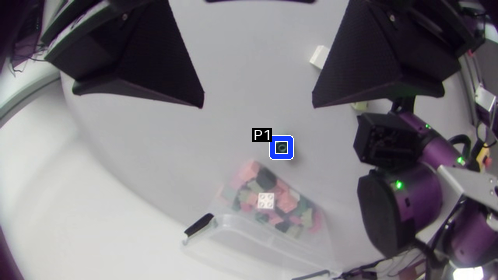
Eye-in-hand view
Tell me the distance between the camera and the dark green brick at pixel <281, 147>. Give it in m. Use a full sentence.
The image puts the dark green brick at pixel <281, 147> at a depth of 0.312 metres.
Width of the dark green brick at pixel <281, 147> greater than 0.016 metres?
Yes.
